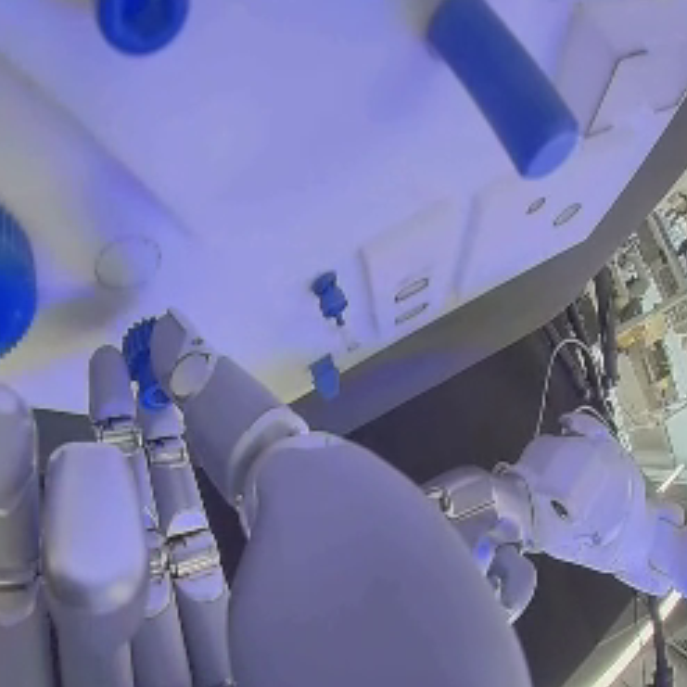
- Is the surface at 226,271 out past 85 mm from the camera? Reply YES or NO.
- YES.
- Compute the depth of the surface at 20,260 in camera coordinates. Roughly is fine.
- 74 mm.
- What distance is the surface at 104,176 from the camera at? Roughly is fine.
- 85 mm.
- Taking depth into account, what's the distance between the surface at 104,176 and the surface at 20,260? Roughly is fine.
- 28 mm.
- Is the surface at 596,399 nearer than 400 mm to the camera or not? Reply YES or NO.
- NO.
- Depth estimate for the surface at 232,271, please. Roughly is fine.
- 151 mm.
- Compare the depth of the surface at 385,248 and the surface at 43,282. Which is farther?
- The surface at 385,248.
